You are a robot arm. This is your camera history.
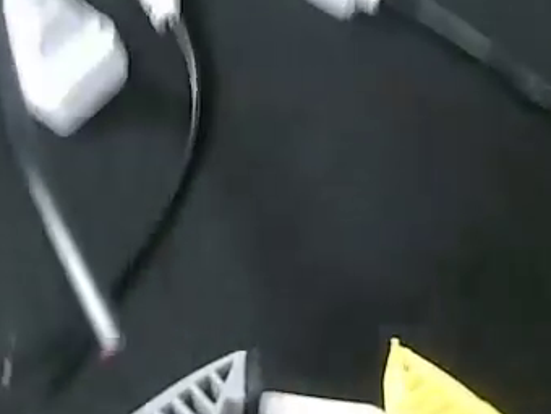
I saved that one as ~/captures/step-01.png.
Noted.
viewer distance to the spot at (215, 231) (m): 0.213
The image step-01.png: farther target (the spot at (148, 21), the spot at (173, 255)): spot at (148, 21)
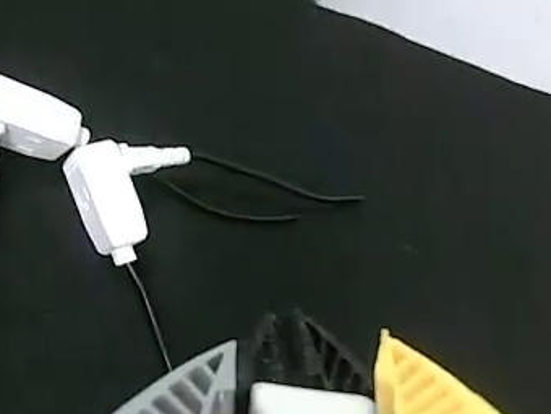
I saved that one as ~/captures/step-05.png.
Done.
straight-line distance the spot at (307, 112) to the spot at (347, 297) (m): 0.120
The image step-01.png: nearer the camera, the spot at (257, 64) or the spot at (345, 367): spot at (345, 367)
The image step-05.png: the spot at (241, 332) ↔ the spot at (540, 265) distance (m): 0.259
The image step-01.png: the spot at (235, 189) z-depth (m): 0.220
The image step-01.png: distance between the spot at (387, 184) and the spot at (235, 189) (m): 0.046
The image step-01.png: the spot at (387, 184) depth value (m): 0.220
